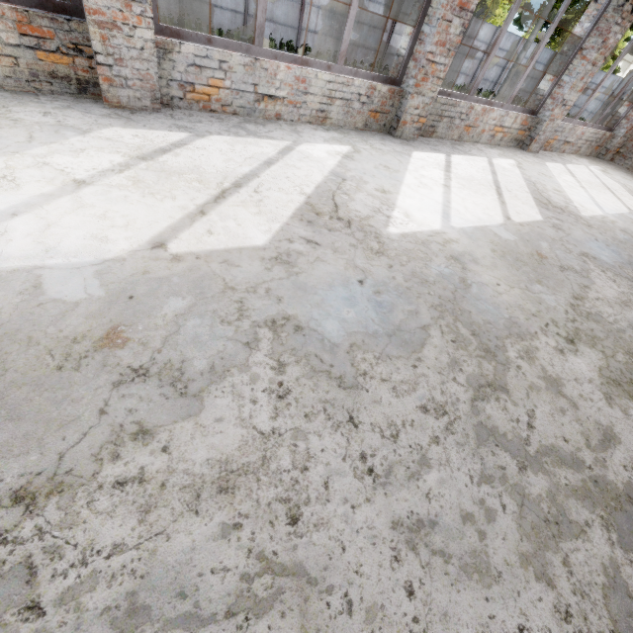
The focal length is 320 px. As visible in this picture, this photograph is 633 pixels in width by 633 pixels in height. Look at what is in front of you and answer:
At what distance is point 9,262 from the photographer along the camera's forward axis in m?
1.88

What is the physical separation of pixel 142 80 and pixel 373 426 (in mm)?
4446

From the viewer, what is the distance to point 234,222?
2732 mm

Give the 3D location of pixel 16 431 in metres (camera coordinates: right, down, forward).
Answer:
(-1.25, 0.48, 1.32)

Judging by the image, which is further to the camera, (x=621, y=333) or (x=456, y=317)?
(x=621, y=333)

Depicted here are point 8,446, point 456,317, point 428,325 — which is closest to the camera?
point 8,446

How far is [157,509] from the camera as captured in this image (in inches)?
49.6

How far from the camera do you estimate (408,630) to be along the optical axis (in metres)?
1.20

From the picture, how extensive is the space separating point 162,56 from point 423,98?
4140 millimetres

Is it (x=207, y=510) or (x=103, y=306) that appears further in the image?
(x=103, y=306)

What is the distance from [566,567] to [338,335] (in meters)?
1.61

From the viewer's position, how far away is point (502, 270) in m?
3.36

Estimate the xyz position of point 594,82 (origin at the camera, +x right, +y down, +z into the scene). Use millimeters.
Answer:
(25264, -21225, 28719)

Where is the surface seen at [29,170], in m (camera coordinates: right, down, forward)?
(-2.27, -1.16, 2.51)

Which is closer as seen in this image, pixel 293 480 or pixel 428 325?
pixel 293 480

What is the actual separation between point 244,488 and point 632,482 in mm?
2314

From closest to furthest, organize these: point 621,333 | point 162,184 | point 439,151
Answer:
point 162,184, point 621,333, point 439,151

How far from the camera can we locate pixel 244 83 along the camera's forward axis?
168 inches

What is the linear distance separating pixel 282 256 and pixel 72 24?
133 inches

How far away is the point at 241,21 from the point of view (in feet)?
49.5

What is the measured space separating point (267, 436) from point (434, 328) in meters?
1.53

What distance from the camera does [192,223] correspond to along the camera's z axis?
101 inches

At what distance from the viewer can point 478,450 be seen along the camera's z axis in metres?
1.81
